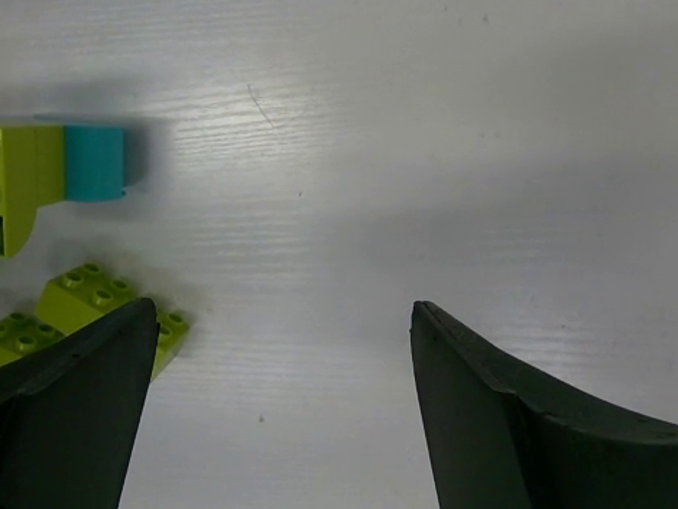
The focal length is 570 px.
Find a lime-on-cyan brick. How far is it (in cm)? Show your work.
Location: (80, 295)
Endpoints: (39, 319), (114, 277)
Size in pixels = sqrt((114 - 39)**2 + (319 - 277)**2) = 86 px
Actual size ~ 3.8 cm
Distance from the camera = focal length * actual size / size in pixels = 570 * 3.8 / 86 = 25.2 cm
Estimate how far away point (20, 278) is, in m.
0.29
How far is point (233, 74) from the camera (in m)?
0.25
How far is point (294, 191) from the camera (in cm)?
25.8
